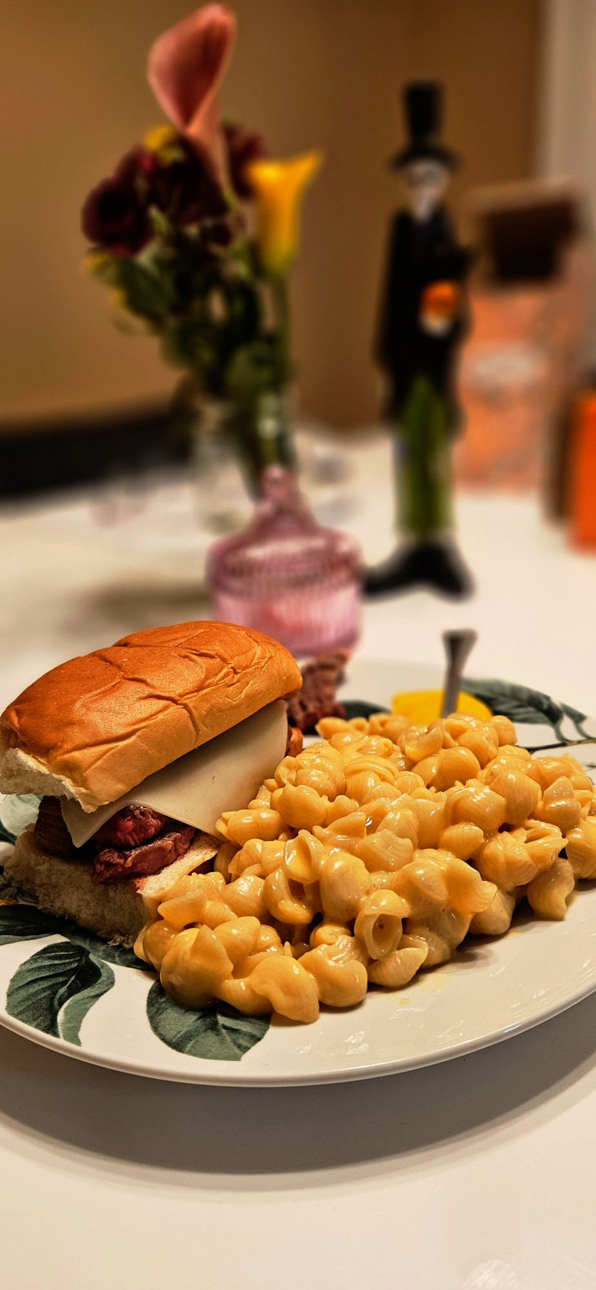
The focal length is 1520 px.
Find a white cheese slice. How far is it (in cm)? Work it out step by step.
Pixel: (201, 776)
Edges: (72, 836), (286, 735)
Apparent size = √((286 − 72)² + (836 − 735)²) = 237 px
Real size ≈ 9.1 cm
Distance from the camera = focal length × real size / apparent size = 1520 × 9.1 / 237 = 58.4 cm
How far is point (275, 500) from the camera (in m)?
0.85
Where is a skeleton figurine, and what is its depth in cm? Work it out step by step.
Pixel: (423, 356)
Edges: (423, 81), (423, 580)
Apparent size = 580 − 81 = 499 px
Real size ≈ 28.9 cm
Distance from the camera = focal length × real size / apparent size = 1520 × 28.9 / 499 = 88.0 cm
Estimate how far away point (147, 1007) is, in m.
0.52
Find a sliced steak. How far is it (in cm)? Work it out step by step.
Pixel: (142, 856)
Edges: (91, 874), (193, 836)
Apparent size = √((193 − 91)² + (874 − 836)²) = 109 px
Real size ≈ 4.0 cm
Distance from the camera = focal length × real size / apparent size = 1520 × 4.0 / 109 = 55.8 cm
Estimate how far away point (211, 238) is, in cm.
81.1
